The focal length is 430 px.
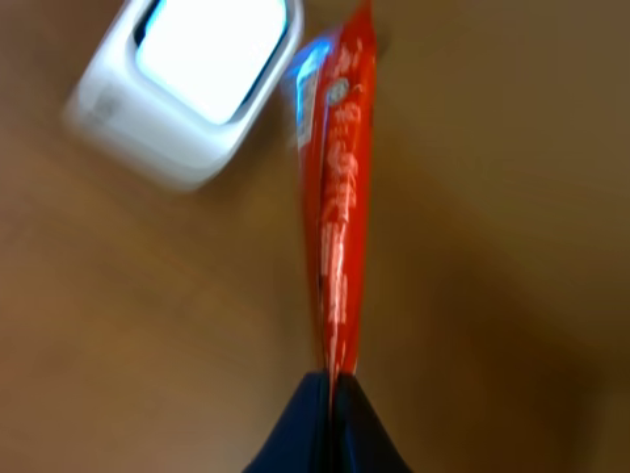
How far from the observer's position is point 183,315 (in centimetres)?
29.9

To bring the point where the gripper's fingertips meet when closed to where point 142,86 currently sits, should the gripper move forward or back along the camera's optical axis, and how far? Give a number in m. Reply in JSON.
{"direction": "forward", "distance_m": 0.138}

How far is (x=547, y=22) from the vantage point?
280 mm

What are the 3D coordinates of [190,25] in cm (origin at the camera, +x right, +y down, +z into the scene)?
(-6.9, -11.7, 23.8)

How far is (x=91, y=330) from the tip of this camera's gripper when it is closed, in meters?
0.221

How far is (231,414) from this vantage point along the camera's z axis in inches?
12.34

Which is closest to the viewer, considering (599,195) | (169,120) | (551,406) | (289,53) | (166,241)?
(169,120)

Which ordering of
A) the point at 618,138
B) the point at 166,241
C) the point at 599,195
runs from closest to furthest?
the point at 166,241 < the point at 618,138 < the point at 599,195

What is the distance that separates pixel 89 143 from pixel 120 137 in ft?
0.082

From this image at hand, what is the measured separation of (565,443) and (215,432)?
1.932 ft

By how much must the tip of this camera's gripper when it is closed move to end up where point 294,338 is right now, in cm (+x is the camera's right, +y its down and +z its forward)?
(-2.0, 5.0, 25.8)

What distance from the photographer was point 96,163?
0.901 ft

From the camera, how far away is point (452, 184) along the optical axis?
1.512 ft

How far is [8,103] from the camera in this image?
250 millimetres

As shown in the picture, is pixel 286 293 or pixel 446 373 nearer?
pixel 286 293

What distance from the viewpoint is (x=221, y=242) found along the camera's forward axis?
1.056ft

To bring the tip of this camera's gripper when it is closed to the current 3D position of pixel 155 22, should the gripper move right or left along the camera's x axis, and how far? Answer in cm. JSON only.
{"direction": "left", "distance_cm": 8.9}

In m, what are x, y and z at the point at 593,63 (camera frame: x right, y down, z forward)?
(0.195, -0.120, 0.286)

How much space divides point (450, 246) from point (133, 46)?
1.273 feet

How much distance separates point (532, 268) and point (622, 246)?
11.7 cm

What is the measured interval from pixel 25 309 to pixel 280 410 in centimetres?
19.1

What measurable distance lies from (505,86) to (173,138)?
257 mm

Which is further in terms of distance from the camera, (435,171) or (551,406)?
(551,406)

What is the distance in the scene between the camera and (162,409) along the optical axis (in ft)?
0.934

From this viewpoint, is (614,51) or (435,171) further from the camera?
(435,171)

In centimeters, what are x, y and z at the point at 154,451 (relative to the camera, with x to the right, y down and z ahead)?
(-10.4, 14.0, 27.9)

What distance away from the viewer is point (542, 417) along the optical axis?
59.9 centimetres
